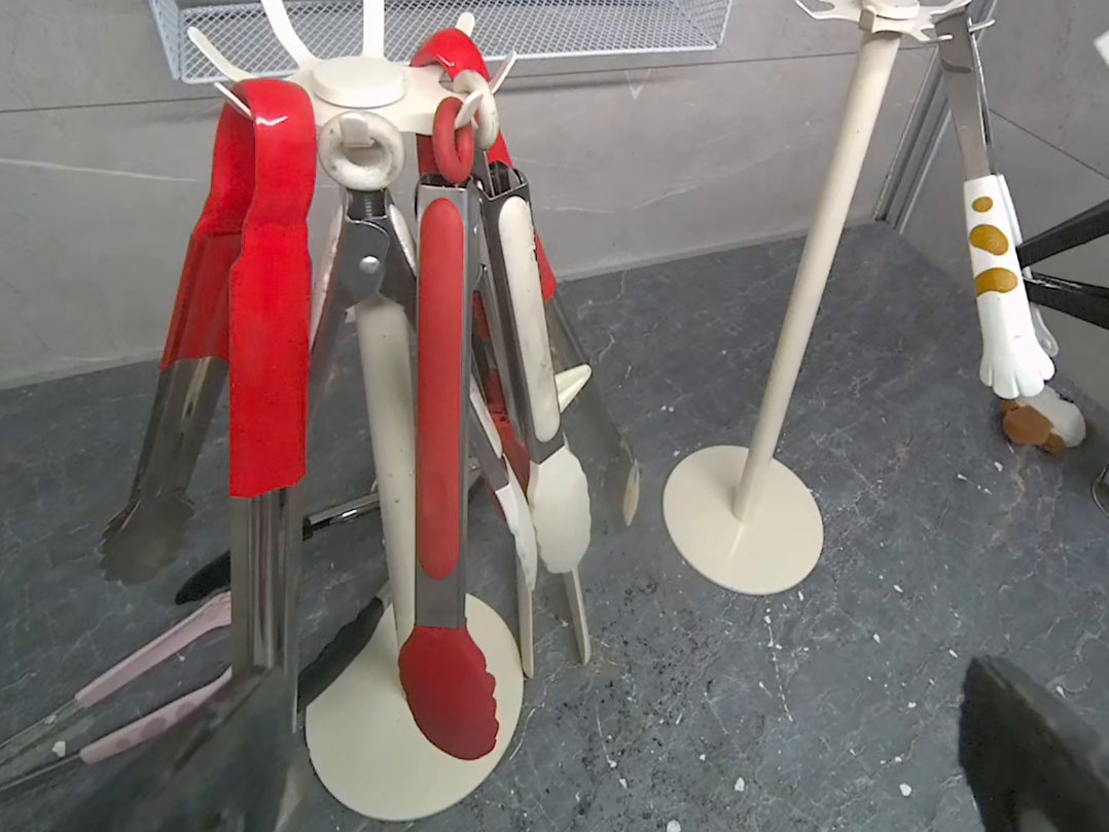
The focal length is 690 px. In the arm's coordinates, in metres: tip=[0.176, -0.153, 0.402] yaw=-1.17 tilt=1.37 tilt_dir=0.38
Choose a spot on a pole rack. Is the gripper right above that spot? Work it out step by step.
Pole rack: at (815, 263)
Going straight down, the gripper lands: below the image
Gap right in the image ≈ 0.130 m
Gap up in the image ≈ 0.302 m
Image right, in the arm's axes = (cos(yaw), sin(yaw)) = (cos(-1.17), sin(-1.17)) = (0.390, -0.921)
Image up, in the arm's axes = (-sin(yaw), cos(yaw)) = (0.921, 0.390)
Move = gap right × image right + gap up × image up = 0.130 × (0.390, -0.921) + 0.302 × (0.921, 0.390) = (0.329, -0.002) m
Goal = tip + move = (0.176, -0.153) + (0.329, -0.002) = (0.505, -0.155) m
Length of the move = √(0.329² + (-0.002)²) = 0.329 m
Lined up (within 0.02 m)? 0.329 ≥ 0.02, so no
